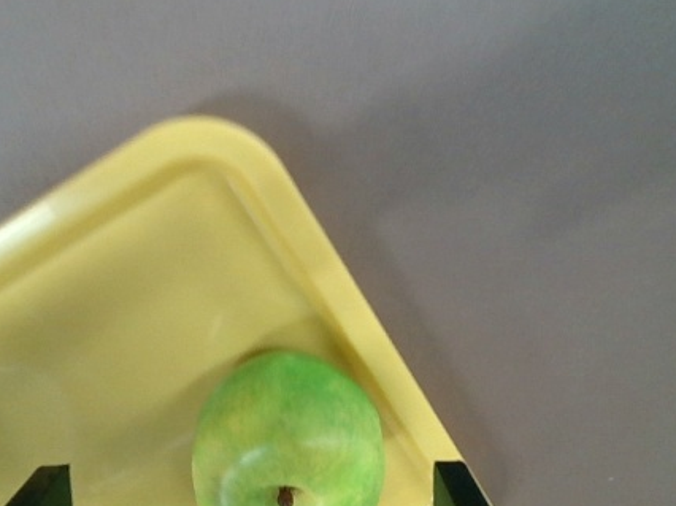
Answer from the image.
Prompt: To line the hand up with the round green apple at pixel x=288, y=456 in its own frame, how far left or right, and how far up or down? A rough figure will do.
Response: Right by 1 centimetre, then down by 2 centimetres.

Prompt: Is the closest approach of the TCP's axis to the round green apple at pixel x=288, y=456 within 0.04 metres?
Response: Yes.

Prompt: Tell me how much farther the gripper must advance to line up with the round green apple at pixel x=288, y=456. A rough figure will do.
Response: Approx. 6 centimetres.

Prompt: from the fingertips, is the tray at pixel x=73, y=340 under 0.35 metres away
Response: Yes.

